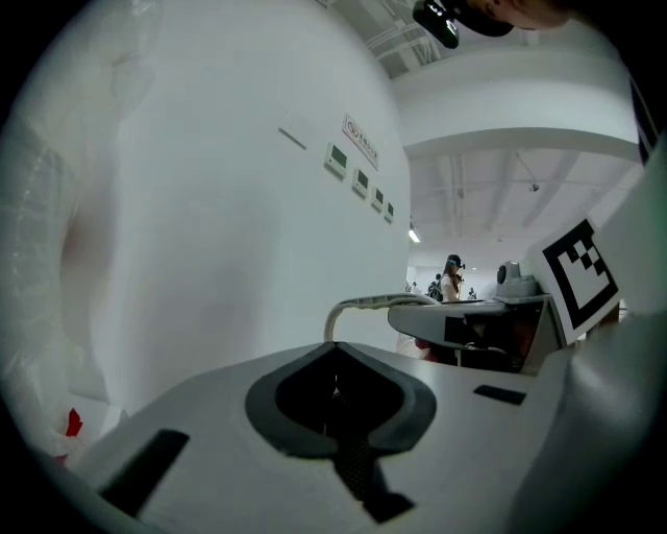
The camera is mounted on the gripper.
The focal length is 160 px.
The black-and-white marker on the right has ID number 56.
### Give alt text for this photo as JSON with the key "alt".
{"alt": "Fisheye view over a gripper in a white room, with a row of small wall panels and a person in the background"}

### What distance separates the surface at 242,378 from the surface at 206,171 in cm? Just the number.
29.9

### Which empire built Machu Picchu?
Machu Picchu was built by the Inca Empire.

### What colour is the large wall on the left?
White

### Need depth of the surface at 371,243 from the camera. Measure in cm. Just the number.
60.0

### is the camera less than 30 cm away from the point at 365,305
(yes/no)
yes

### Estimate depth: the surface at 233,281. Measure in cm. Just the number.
24.8

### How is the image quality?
It is brightly lit but slightly soft, with strong fisheye distortion and dark corners.

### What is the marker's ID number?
56

